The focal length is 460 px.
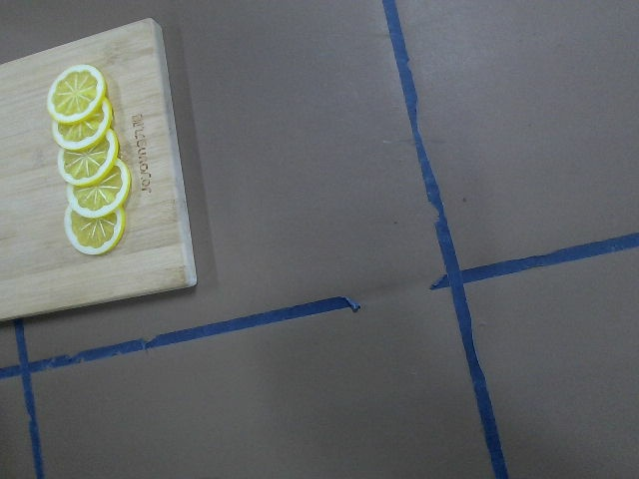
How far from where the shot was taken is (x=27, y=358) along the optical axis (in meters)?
0.43

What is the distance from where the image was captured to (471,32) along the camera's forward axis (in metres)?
0.37

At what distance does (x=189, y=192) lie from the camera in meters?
0.41

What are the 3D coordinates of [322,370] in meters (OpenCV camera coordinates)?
(0.002, 0.107, 0.372)

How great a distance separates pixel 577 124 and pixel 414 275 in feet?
0.55

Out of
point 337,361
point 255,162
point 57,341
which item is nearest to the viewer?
point 337,361

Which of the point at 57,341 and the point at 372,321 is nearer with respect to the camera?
the point at 372,321

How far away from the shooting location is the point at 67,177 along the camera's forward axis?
403 millimetres

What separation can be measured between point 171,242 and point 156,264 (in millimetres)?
23

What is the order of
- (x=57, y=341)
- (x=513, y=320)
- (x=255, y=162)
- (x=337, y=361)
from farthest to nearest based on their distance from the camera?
1. (x=57, y=341)
2. (x=255, y=162)
3. (x=337, y=361)
4. (x=513, y=320)

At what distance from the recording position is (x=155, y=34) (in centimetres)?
40.9

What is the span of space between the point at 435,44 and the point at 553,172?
13.7 centimetres

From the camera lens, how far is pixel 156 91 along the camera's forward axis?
1.323ft

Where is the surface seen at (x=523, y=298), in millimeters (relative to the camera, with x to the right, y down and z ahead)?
(152, 46, 345)

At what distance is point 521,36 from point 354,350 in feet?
0.92

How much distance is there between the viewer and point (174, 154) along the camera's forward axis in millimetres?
400

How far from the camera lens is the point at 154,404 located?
400mm

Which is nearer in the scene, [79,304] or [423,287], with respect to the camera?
[423,287]

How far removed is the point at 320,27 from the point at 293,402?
314 millimetres

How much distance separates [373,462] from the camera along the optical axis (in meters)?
0.36

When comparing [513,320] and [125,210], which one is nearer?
[513,320]

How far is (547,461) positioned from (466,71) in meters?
0.30

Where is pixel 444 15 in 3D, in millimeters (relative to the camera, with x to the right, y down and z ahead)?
(100, -180, 372)
